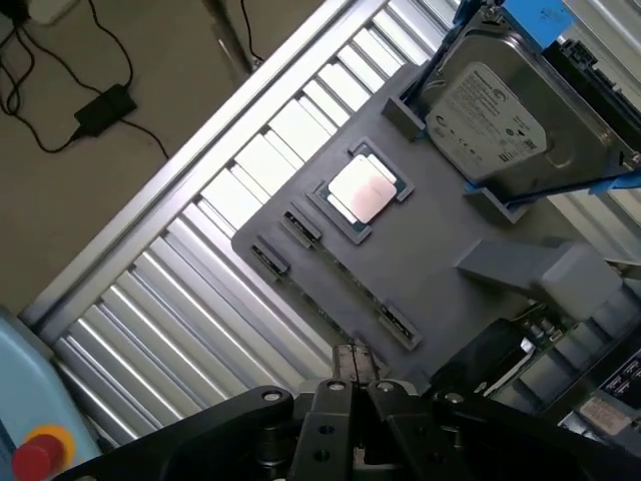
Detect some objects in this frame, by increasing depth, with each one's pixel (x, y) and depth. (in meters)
- gray plastic block: [572, 277], 0.178 m
- silver hard drive: [506, 116], 0.208 m
- red emergency stop button: [40, 458], 0.270 m
- gray plastic block: [395, 109], 0.282 m
- gray plastic block: [486, 202], 0.286 m
- CPU processor: [365, 186], 0.300 m
- gray plastic block: [392, 284], 0.316 m
- black power adapter: [115, 103], 1.145 m

